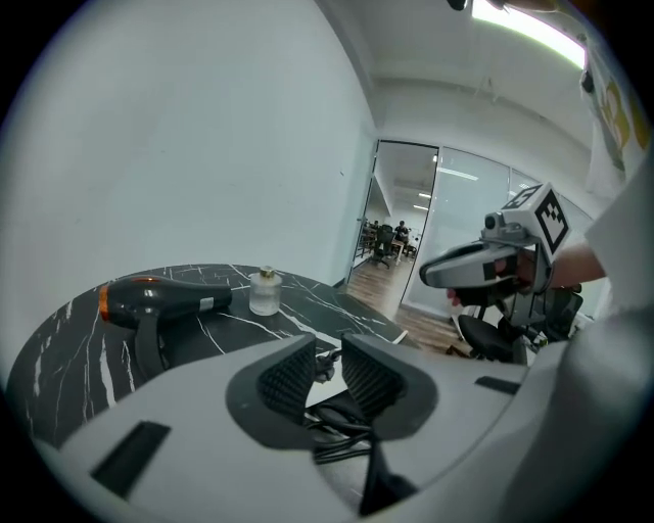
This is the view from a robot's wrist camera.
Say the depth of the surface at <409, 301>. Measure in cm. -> 204.3 cm
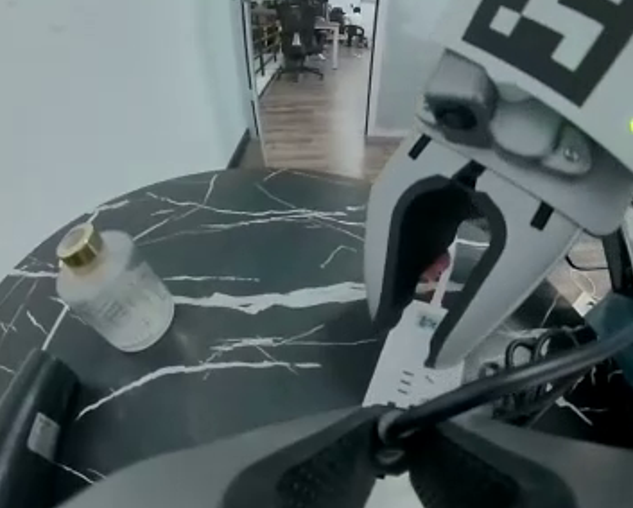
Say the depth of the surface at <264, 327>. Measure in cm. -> 21.5 cm
